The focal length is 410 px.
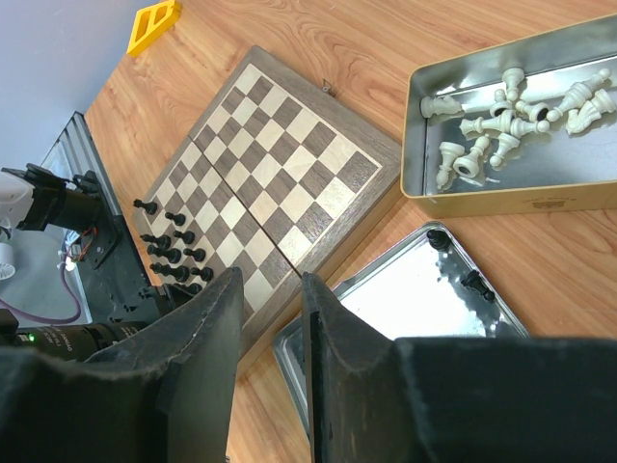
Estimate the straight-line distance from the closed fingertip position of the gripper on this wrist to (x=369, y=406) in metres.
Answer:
0.10

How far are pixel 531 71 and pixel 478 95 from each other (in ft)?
0.13

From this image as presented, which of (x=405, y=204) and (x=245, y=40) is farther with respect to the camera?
(x=245, y=40)

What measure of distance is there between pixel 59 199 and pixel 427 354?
2.193 feet

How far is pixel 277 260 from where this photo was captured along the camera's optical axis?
1.303 ft

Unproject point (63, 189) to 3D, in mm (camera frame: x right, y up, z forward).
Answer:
(-361, 62, 586)

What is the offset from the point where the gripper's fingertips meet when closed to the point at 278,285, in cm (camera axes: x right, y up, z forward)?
(-1.5, -3.4, 23.9)

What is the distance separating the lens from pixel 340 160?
15.26 inches

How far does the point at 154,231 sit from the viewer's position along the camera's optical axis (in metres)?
0.52

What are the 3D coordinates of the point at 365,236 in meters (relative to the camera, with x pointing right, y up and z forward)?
(0.051, -0.005, 0.380)

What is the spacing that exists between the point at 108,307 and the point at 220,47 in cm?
40.9

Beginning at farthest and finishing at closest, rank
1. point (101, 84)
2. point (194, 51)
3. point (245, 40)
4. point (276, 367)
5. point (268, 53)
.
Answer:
1. point (101, 84)
2. point (194, 51)
3. point (245, 40)
4. point (268, 53)
5. point (276, 367)

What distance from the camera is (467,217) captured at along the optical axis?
13.17 inches

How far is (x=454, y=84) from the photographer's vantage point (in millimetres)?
350

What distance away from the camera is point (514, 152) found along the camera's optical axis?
325 mm

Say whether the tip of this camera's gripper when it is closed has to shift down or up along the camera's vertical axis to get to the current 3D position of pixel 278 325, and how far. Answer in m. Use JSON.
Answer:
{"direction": "down", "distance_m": 0.072}

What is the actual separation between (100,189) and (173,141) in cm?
18.0

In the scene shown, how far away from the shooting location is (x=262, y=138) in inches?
17.95

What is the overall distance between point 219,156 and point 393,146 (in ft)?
0.73

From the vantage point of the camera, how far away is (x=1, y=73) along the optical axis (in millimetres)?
724

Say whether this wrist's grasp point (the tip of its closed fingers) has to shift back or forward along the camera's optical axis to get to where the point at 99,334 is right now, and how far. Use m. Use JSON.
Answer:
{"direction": "forward", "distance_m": 0.127}

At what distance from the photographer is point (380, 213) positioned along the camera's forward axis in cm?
36.8

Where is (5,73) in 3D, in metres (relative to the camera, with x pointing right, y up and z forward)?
(-0.560, 0.291, 0.727)

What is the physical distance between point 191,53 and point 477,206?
524mm

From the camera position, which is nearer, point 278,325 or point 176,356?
point 176,356

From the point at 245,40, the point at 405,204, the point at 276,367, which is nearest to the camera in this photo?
the point at 405,204

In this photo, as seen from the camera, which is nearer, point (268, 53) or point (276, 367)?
point (276, 367)
